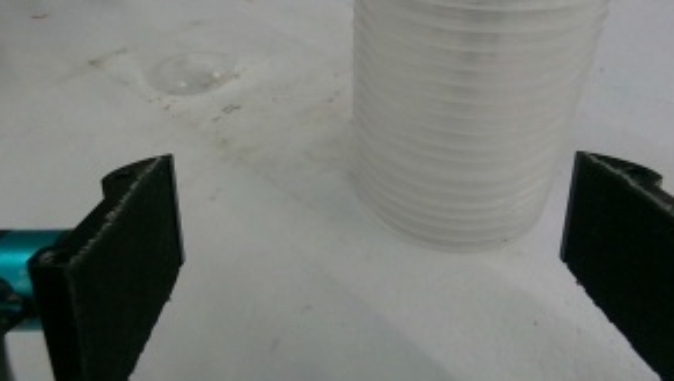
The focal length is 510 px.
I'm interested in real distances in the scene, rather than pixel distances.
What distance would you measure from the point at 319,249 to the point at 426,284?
0.04 metres

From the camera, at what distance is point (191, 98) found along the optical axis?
23.8 centimetres

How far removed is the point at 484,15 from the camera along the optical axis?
0.395 ft

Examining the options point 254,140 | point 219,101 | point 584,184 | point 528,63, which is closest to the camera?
point 584,184

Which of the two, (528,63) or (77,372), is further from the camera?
(528,63)

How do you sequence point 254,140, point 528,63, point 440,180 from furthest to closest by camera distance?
1. point 254,140
2. point 440,180
3. point 528,63

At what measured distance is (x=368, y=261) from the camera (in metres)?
0.16

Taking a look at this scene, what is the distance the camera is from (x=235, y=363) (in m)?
0.14

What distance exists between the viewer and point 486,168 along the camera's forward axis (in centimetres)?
14.7

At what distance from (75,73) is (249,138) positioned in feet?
0.40

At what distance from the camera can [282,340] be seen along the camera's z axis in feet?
0.46

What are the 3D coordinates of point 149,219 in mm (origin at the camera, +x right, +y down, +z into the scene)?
(-33, 5, 87)

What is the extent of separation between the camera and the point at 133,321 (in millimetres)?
81

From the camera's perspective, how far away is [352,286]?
0.15 meters

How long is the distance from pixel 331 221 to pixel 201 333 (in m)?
0.06

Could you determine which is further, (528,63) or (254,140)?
(254,140)

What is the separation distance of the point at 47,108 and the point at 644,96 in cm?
28.0

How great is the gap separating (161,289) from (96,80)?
0.20m

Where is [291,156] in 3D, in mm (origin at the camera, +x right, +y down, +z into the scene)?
(-18, -14, 201)

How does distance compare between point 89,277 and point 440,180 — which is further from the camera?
point 440,180

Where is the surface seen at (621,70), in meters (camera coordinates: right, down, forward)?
(0.140, -0.059, 0.250)

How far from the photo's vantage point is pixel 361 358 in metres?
0.14

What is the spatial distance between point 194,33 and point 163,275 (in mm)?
159
